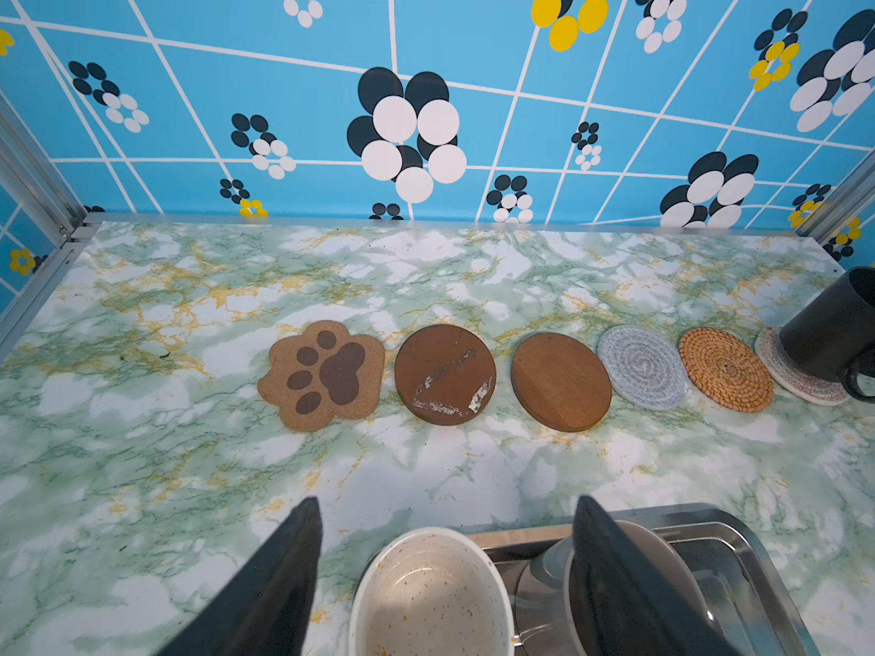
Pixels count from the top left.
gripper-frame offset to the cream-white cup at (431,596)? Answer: Left: 0.8 cm, down: 22.0 cm and forward: 9.4 cm
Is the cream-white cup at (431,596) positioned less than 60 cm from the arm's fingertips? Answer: Yes
